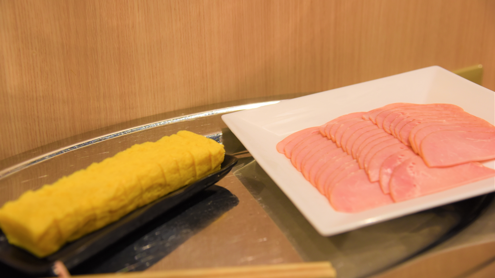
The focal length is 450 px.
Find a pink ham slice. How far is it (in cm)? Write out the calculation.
Position in the image: (415, 106)
Edge pixels: (375, 119), (454, 105)
Size in the image = √((454 - 375)² + (119 - 105)²) = 80 px
Physical size ≈ 9.0 cm
Depth = focal length × physical size / size in the image = 450 × 9.0 / 80 = 50.6 cm
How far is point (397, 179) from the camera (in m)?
0.398
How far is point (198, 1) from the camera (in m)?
0.528
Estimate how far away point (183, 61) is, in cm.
55.3
